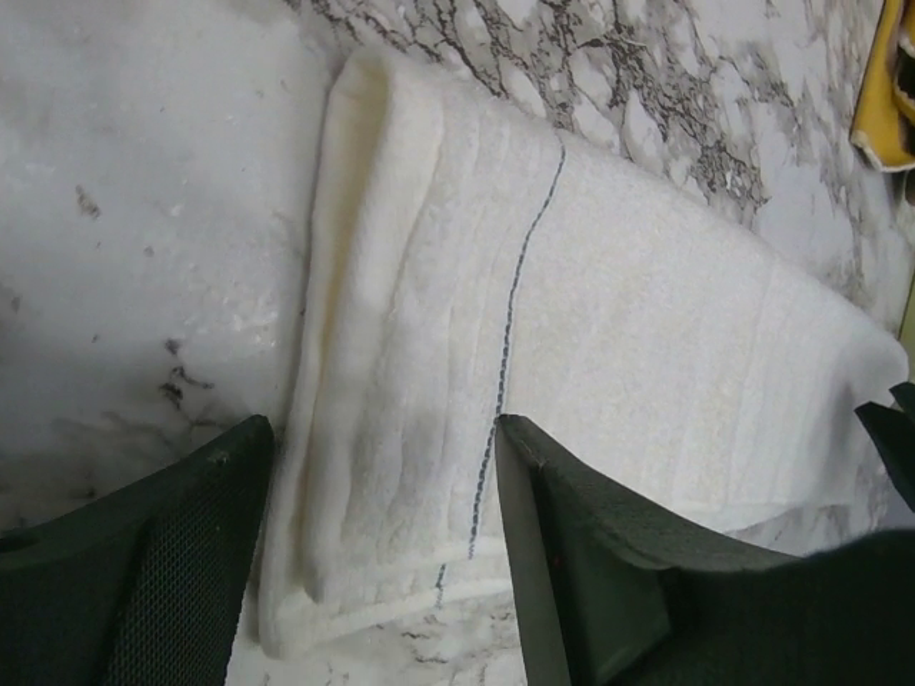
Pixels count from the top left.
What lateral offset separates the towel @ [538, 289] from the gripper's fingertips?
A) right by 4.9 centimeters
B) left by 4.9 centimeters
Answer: A) right by 4.9 centimeters
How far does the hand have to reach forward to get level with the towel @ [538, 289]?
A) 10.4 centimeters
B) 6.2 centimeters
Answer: B) 6.2 centimeters
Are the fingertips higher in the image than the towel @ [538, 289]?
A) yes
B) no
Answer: B) no
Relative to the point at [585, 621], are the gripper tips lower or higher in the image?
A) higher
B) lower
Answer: A) higher
